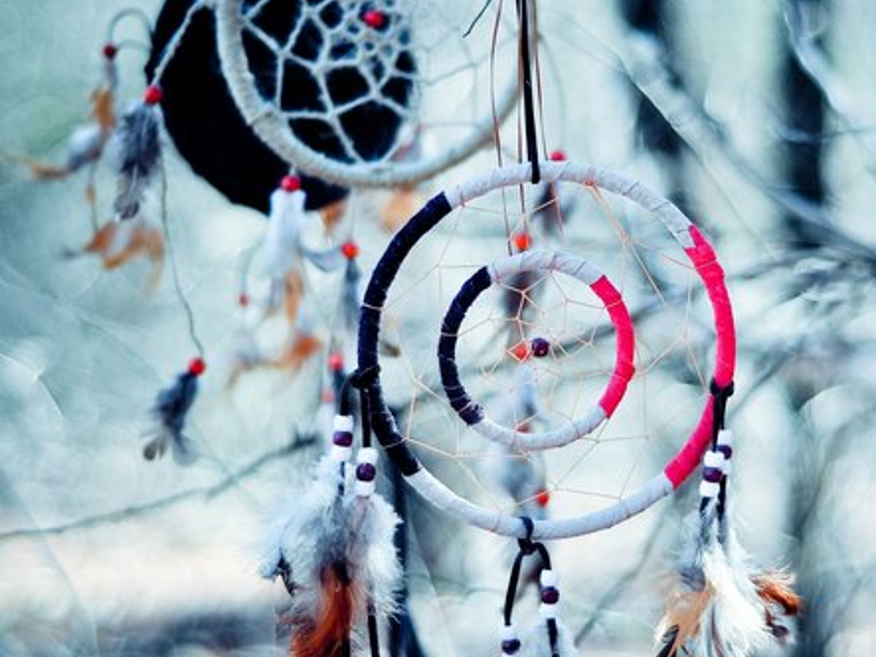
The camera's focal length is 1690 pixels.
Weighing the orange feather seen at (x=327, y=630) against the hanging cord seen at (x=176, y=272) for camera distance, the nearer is the orange feather.
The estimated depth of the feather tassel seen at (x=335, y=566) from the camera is 63.2 centimetres.
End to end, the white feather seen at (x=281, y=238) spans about 5.7 centimetres.
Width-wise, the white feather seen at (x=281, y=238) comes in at 1.8 centimetres.
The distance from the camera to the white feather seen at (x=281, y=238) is 82.6 centimetres.
